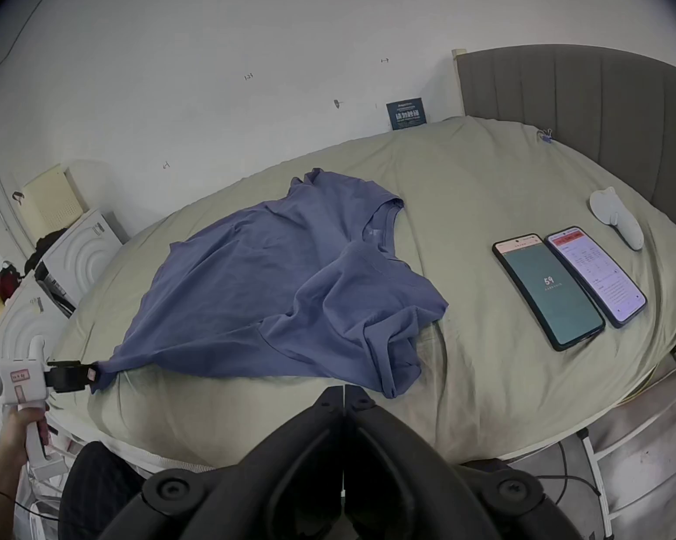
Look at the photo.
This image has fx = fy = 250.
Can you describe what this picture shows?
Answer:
A gripper's dark jaws point toward a bed with a pale green sheet, where a crumpled blue shirt and two phones lie, while a person's hand holds another gripper at the left.
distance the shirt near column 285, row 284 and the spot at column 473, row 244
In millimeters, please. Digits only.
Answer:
272
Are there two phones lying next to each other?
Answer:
Yes, side by side.
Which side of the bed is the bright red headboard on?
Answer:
The headboard is grey, and it's on the right.
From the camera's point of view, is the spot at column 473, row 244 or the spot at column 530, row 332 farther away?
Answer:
spot at column 473, row 244
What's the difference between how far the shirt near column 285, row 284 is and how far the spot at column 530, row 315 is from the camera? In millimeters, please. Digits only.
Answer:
151
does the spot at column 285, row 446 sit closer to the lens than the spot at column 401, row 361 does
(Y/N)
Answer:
Y
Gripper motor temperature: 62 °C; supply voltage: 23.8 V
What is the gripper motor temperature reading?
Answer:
62 °C
